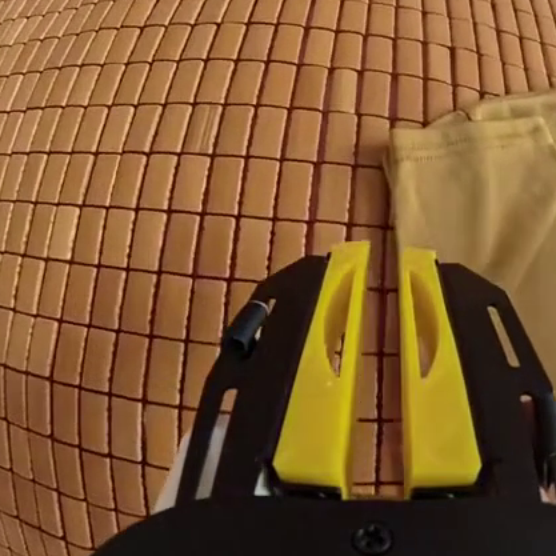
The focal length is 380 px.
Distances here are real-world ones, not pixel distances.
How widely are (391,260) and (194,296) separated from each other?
0.137 meters

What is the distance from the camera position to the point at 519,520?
0.043m

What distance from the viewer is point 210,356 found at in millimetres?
253

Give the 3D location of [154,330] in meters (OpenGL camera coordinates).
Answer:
(-0.087, -0.036, -0.261)

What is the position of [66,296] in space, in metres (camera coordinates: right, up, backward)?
(-0.164, -0.016, -0.274)

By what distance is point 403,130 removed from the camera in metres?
0.258

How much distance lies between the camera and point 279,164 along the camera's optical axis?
10.49 inches

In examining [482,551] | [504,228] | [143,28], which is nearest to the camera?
[482,551]

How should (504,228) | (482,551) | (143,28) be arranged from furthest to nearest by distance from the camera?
(143,28)
(504,228)
(482,551)

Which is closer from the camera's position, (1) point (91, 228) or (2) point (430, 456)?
(2) point (430, 456)

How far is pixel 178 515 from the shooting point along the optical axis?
5.7 cm

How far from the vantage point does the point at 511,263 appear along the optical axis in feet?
0.783

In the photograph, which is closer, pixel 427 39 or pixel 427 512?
pixel 427 512

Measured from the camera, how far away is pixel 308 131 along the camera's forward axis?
26.7cm

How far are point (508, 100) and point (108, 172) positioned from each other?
0.336 meters

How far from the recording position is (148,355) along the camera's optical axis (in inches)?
10.18

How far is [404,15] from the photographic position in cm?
27.7

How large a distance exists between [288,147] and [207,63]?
11.1 centimetres

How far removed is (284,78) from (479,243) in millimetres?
200

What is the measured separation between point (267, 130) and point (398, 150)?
9.9cm

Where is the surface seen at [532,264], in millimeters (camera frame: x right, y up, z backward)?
(189, 7, -238)

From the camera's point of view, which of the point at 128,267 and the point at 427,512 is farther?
the point at 128,267

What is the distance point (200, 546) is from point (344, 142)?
26.1cm
